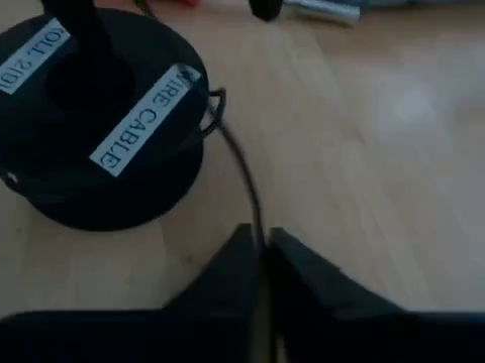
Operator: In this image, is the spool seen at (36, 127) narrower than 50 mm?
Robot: No.
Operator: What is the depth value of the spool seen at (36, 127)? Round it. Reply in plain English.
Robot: Looking through the camera, the spool seen at (36, 127) is about 3 in away.
